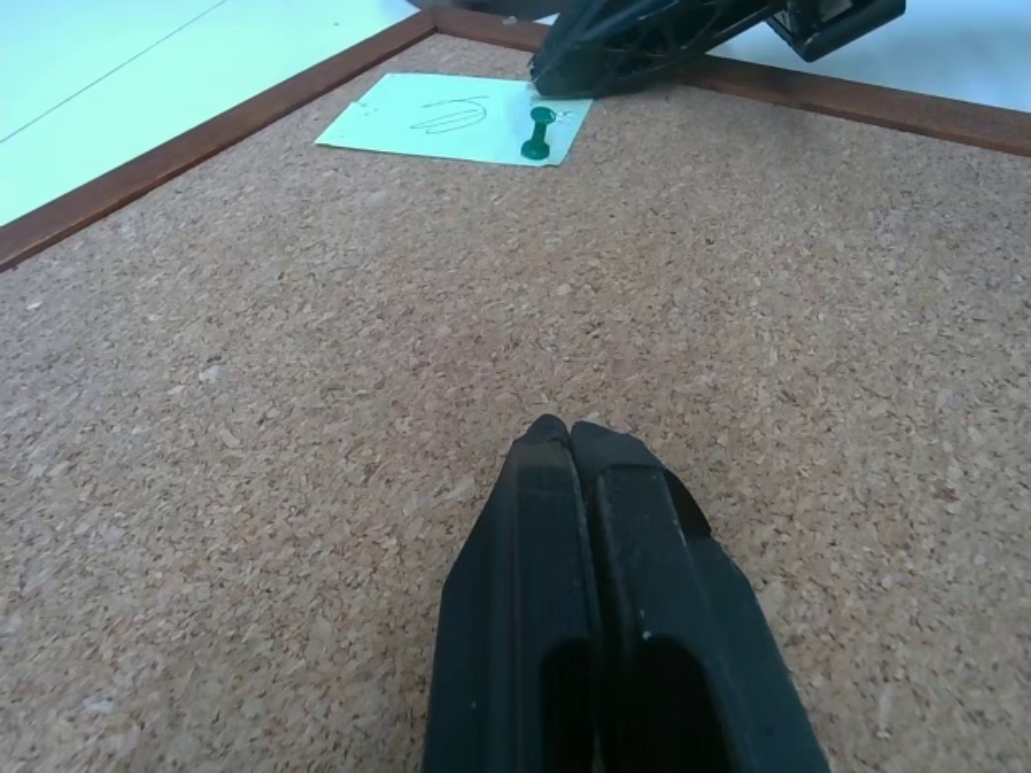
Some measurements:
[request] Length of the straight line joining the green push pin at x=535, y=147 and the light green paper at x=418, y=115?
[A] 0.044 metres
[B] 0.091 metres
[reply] [A]
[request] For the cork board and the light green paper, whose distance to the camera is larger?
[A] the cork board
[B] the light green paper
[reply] [B]
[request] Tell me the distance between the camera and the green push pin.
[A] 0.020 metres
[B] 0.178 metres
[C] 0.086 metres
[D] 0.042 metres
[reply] [B]
